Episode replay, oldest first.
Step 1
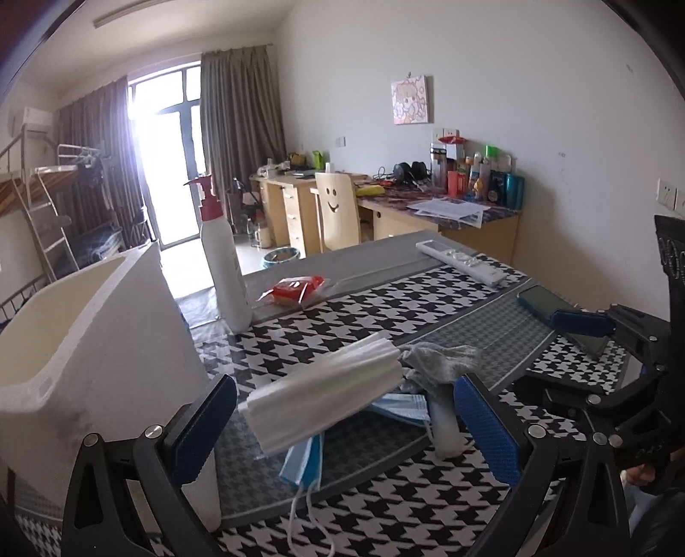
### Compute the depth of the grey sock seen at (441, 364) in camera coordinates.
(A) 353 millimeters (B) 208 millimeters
B

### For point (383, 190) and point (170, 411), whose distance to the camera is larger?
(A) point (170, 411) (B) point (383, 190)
B

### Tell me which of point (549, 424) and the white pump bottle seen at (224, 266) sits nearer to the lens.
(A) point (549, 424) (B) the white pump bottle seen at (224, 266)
A

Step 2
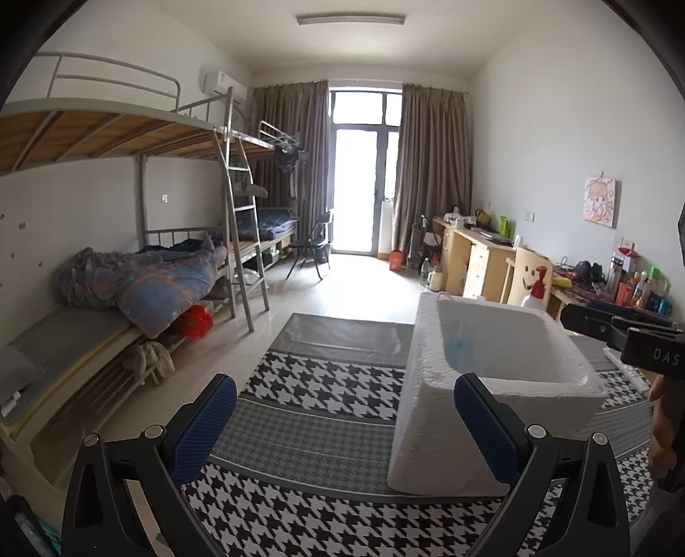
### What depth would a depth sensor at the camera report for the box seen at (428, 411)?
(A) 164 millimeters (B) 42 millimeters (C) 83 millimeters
A

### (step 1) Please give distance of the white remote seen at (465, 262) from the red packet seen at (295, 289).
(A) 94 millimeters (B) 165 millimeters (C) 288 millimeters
C

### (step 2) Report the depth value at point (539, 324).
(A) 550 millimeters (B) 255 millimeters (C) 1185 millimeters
B

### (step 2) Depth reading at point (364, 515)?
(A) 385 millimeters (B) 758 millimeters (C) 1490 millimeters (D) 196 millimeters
D

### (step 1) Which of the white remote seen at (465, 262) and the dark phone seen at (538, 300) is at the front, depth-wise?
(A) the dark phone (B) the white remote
A

